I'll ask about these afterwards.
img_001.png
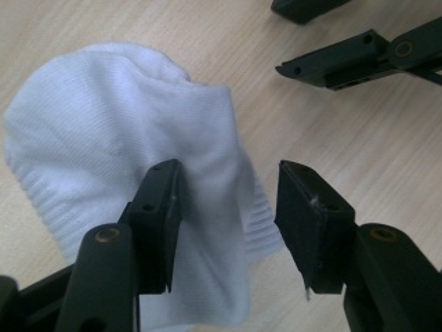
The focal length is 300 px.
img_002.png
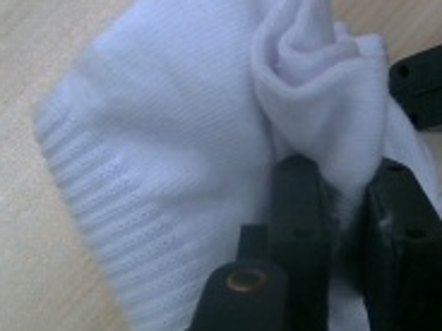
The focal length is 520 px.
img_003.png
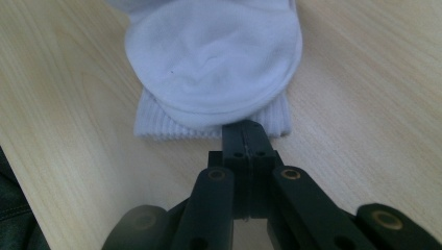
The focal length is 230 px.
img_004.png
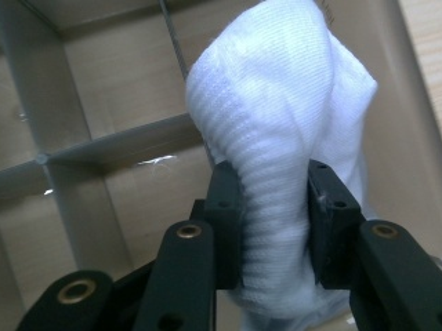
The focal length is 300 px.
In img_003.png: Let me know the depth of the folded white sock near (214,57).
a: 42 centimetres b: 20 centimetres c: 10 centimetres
c
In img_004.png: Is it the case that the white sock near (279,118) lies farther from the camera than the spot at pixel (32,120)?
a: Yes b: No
b
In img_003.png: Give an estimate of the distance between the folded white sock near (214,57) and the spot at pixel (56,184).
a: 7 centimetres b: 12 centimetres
b
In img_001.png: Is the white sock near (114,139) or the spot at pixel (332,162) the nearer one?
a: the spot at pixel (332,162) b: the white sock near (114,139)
b
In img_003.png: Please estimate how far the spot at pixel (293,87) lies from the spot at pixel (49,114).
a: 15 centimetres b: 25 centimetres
a
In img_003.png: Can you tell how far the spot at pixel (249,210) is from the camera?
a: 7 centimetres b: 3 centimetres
a
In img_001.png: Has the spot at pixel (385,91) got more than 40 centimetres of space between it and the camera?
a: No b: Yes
a
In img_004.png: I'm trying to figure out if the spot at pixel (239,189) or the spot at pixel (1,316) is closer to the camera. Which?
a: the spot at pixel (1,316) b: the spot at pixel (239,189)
b
